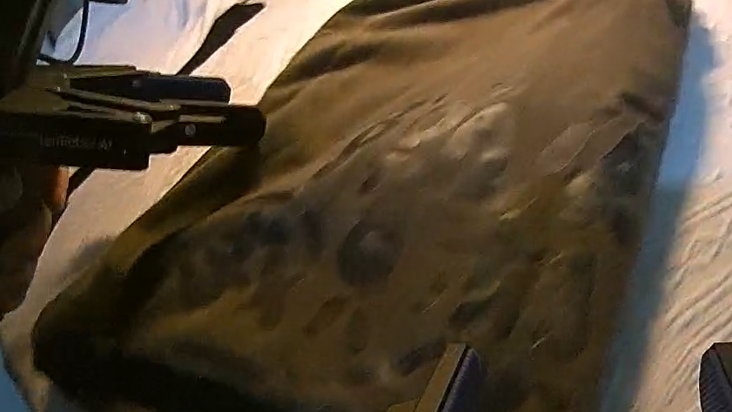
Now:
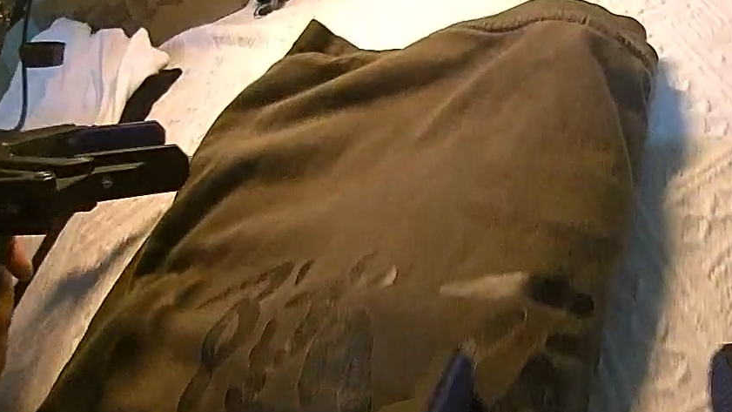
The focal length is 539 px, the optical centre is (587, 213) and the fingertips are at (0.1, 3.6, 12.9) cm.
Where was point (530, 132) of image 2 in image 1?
[602, 43]
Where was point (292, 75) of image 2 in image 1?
out of view
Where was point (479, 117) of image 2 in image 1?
[561, 32]
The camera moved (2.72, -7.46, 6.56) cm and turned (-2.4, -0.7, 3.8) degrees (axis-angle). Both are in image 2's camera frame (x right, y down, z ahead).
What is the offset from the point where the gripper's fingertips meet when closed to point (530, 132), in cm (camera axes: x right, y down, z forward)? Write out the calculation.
Same point in image 1: (602, 43)
Lens distortion: too large to triangulate
Depth ≈ 17.7 cm
Right of the camera = (x − centre x) × depth ÷ focal length = (530 − 587) × 17.7 ÷ 539 = -1.9 cm
Down from the camera = (y − centre y) × depth ÷ focal length = (132 − 213) × 17.7 ÷ 539 = -2.7 cm
Offset = (right, down, depth) − fingertips = (-1.9, -2.7, 17.7) − (0.1, 3.6, 12.9) = (-2.0, -6.3, 4.8) cm
Between the fingers? no
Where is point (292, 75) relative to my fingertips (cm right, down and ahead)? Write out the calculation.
Same point in image 1: out of view, so can't triangulate
Depth ≈ 24.2 cm
Right of the camera ≈ -15.3 cm
Down from the camera ≈ -7.2 cm
Offset = (right, down, depth) − fingertips = (-15.3, -7.2, 24.2) − (0.1, 3.6, 12.9) = (-15.4, -10.8, 11.3) cm
Between the fingers? no
